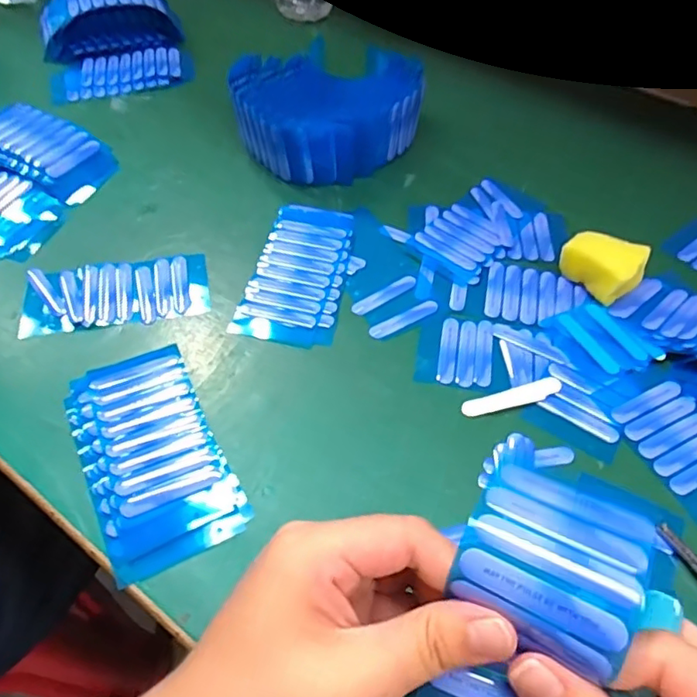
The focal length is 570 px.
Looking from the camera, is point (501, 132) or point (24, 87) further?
point (501, 132)

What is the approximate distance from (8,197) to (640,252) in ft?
1.512

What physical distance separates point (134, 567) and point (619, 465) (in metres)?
0.261

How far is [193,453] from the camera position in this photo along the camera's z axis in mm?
310

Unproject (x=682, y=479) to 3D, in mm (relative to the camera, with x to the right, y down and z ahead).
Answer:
(182, 72, 310)

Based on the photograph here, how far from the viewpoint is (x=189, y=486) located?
0.297 meters

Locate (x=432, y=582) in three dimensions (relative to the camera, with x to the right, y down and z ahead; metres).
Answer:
(0.028, 0.078, 0.190)

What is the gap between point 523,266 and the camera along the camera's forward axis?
40.7 cm

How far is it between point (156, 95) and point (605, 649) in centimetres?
55.5

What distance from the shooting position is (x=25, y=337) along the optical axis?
0.364 m

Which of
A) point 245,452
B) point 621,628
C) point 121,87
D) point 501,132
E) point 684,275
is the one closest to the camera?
point 621,628

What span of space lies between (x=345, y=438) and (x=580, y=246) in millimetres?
206

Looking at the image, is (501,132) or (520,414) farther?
(501,132)

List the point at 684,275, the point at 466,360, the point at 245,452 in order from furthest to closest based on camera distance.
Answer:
1. the point at 684,275
2. the point at 466,360
3. the point at 245,452

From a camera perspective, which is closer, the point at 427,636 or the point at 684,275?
the point at 427,636

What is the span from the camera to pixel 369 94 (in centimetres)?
45.2

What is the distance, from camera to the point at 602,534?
0.182m

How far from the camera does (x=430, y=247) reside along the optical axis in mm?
411

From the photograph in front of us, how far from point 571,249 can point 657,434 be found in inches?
5.17

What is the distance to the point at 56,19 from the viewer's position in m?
0.552

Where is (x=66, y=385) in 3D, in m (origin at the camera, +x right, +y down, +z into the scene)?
(-0.171, 0.022, 0.343)

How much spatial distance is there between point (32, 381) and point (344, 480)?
20.0cm

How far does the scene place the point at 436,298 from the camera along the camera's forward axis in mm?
387
